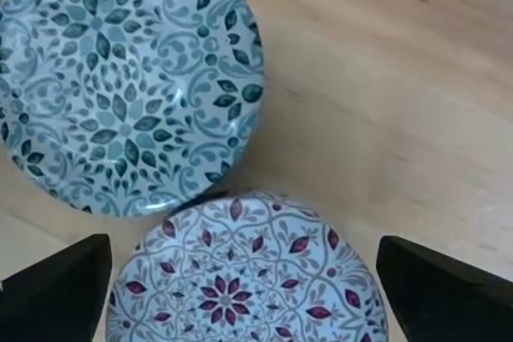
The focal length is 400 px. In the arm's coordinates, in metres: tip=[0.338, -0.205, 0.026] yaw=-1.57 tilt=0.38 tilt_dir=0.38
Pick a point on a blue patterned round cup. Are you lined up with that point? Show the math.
Blue patterned round cup: at (122, 61)
Where the gripper would land: (247, 252)
Gap right in the image ≈ -0.024 m
Gap up in the image ≈ 0.044 m
Image right, in the arm's axes = (cos(yaw), sin(yaw)) = (cos(-1.57), sin(-1.57)) = (0.001, -1.000)
Image up, in the arm's axes = (-sin(yaw), cos(yaw)) = (1.000, 0.001)
Move = gap right × image right + gap up × image up = -0.024 × (0.001, -1.000) + 0.044 × (1.000, 0.001) = (0.044, 0.024) m
Goal = tip + move = (0.338, -0.205) + (0.044, 0.024) = (0.382, -0.181) m
Length of the move = √(0.044² + 0.024²) = 0.050 m
Lined up (within 0.02 m)? 0.050 ≥ 0.02, so no
